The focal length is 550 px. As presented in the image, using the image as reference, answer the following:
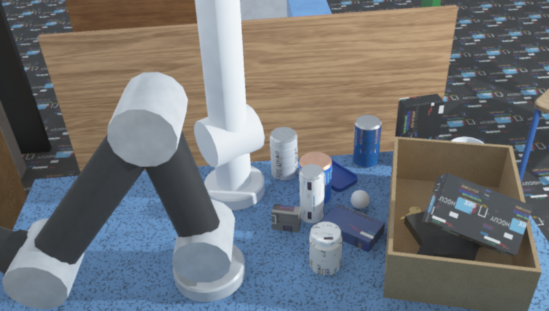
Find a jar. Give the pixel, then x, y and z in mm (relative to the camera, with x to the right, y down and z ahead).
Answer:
(325, 248), at (99, 180, 1072)

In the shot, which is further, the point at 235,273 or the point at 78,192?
the point at 235,273

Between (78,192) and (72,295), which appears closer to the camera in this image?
(78,192)

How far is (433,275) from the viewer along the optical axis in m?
1.006

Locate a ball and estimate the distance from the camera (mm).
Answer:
[360, 199], 1250 mm

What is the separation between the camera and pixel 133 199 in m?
1.341

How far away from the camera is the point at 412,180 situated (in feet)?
4.420

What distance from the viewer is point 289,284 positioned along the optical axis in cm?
110.6

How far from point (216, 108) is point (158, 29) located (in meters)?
0.518

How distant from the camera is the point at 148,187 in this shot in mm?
1374

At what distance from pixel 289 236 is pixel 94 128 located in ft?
2.738

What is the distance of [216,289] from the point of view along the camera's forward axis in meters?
1.061

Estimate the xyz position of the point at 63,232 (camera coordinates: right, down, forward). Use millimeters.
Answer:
(-356, 131, 933)

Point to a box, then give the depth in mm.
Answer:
[356, 227], 1186 mm

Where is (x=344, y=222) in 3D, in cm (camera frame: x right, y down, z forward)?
(15.1, 14.6, 119.9)

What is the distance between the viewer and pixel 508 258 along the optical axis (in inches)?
44.58

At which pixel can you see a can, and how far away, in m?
[366, 140], 1.346 m

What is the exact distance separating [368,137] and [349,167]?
0.106m

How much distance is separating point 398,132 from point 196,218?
0.603m

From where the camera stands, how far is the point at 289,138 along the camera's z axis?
1304 mm

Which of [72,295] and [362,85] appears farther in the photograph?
[362,85]
